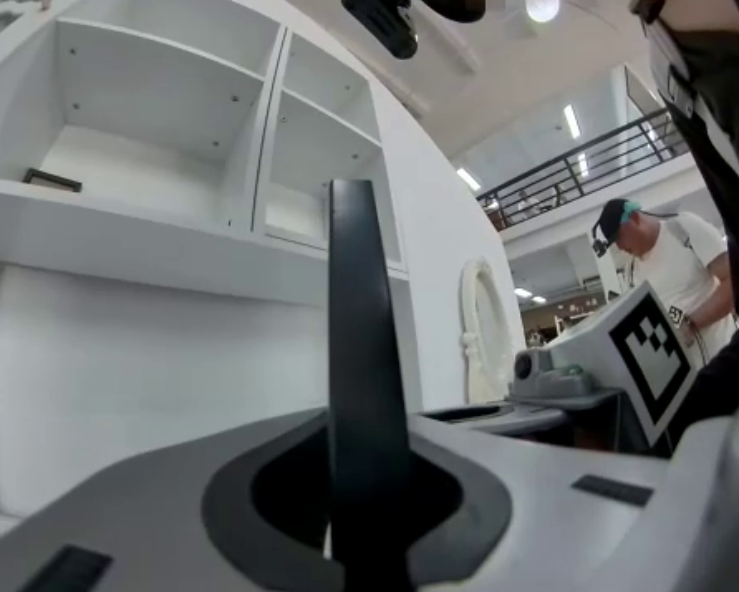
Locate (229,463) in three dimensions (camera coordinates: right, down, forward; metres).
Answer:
(-0.041, 0.051, 0.061)

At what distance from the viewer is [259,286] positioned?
40.9cm

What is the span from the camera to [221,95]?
1.052ft

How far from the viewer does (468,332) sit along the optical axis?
107.4cm

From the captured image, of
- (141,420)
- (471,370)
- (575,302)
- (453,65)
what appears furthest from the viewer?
(575,302)

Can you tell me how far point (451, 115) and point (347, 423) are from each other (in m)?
4.712

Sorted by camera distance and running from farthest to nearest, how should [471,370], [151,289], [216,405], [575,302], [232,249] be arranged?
1. [575,302]
2. [471,370]
3. [216,405]
4. [151,289]
5. [232,249]

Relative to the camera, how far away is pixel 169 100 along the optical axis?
294 millimetres

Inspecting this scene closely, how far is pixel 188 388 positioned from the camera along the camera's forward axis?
36.8 centimetres

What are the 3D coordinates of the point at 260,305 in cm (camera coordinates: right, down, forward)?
(-23.0, 2.2, 50.1)

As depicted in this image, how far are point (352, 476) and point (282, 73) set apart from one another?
1.884ft

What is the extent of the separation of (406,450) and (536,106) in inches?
182.16

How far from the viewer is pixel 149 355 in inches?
13.15

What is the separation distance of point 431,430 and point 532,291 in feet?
22.657

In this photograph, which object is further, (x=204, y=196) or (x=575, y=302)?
(x=575, y=302)

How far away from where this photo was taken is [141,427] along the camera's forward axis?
295mm

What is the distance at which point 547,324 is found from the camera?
19.979 feet

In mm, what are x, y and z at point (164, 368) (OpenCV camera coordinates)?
(-354, 132, 347)

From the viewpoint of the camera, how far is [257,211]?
10.74 inches

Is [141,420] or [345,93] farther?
[345,93]

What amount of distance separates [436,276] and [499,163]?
4.493 m

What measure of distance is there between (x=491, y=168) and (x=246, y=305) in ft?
17.243
